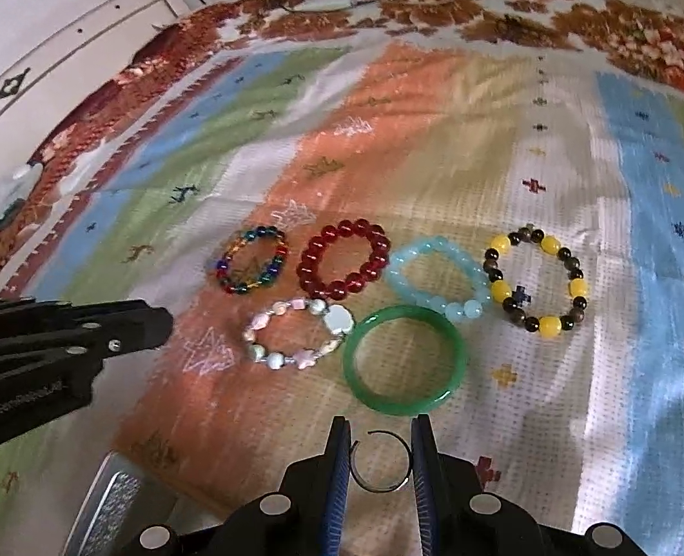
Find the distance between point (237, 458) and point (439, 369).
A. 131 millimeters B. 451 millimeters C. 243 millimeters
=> A
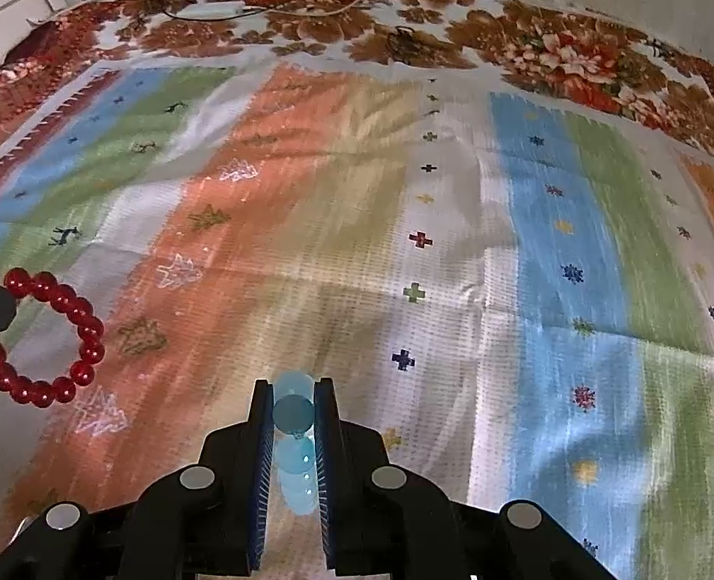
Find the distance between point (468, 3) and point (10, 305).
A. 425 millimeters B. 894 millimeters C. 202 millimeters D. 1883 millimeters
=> B
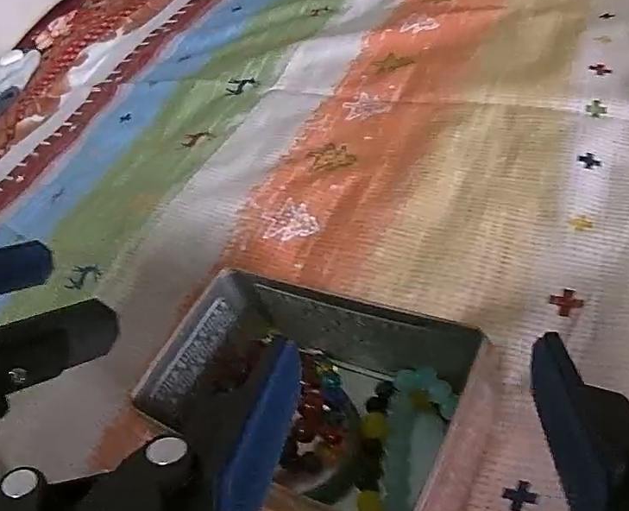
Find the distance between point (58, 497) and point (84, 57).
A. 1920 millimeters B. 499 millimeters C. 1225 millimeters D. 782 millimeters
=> D
